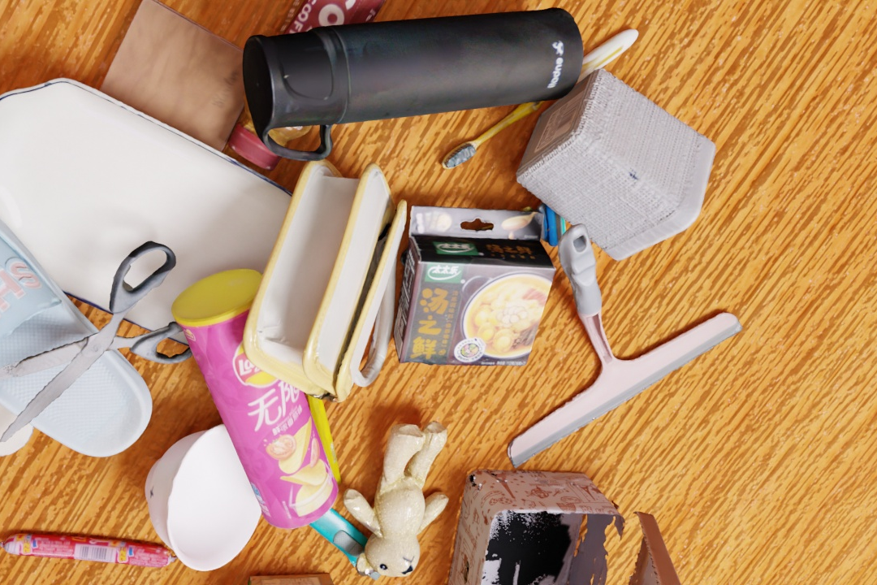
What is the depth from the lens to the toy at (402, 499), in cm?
66.3
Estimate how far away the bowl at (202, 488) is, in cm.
62.6
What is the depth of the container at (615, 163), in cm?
58.1
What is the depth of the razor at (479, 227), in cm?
62.9
